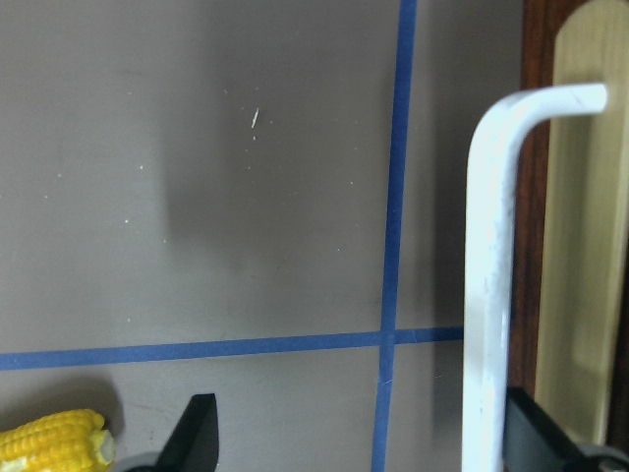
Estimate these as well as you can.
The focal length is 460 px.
Input: If a second camera were placed far out along the first camera's view direction, facing back at it, which object would it see as closer, the handle at x=503, y=128 or the corn at x=69, y=442?
Output: the corn
Input: If the camera pans steadily, which direction, left or right, keeps the handle at x=503, y=128 in view the longest?
Output: right
Input: From the viewpoint of someone standing in front of the camera but facing toward the lens, on which side, right or left, does the handle at x=503, y=128 sit relative to the corn at x=69, y=442?
Output: left
Input: With fake shallow focus locked on the nearest part of the scene, which of the corn at x=69, y=442 or the handle at x=503, y=128 would look crisper?
Output: the handle
Input: If objects in the photo were listed from top to bottom, which of the corn at x=69, y=442 or the handle at x=503, y=128 would come later?
Output: the corn
